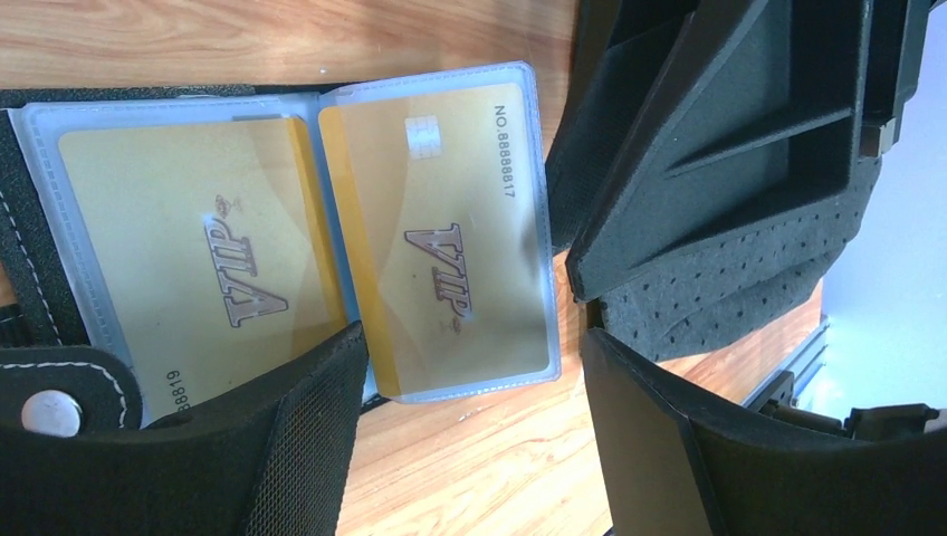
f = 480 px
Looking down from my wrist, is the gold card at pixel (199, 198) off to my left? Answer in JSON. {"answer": true}
